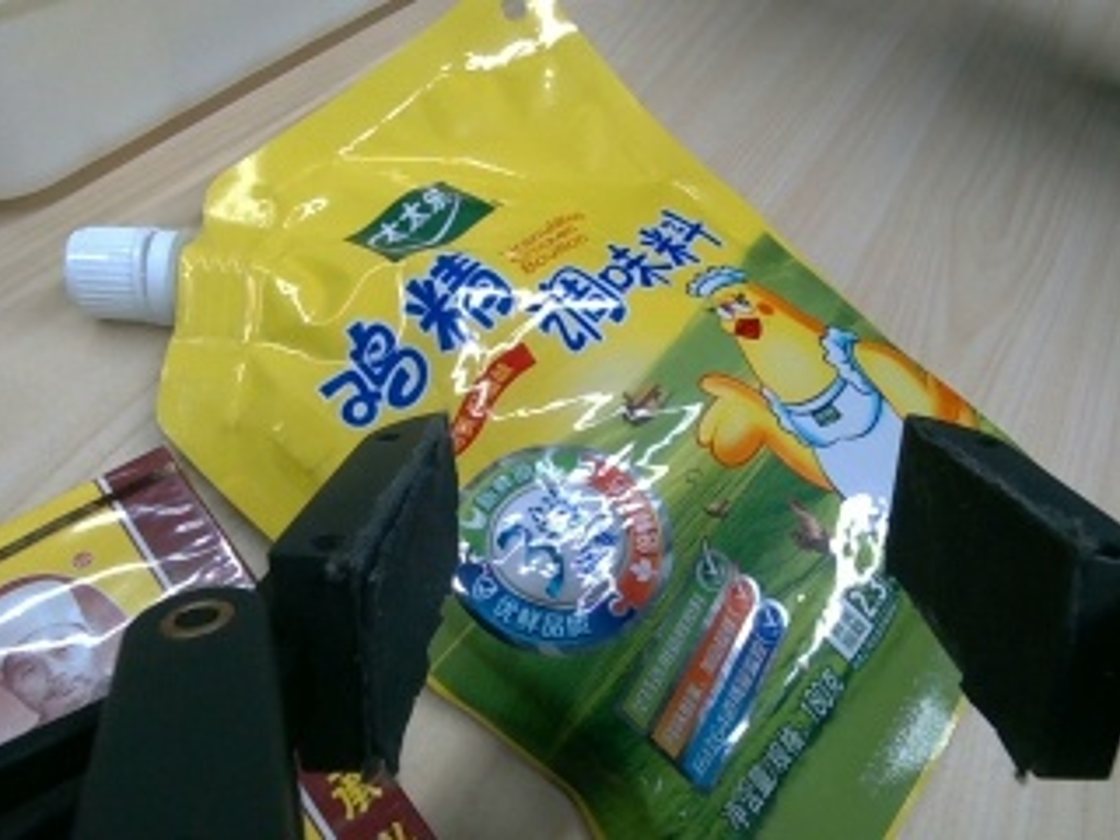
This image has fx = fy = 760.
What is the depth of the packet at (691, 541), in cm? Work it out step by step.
True span: about 20.2 cm
Edges: (274, 138), (924, 766)
Span in the image = sqrt((924 - 274)^2 + (766 - 138)^2) = 904 px
Distance from the camera = focal length * true span / span in the image = 760 * 20.2 / 904 = 17.0 cm
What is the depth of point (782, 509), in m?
0.153
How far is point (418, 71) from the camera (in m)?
0.203
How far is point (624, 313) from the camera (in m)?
0.172
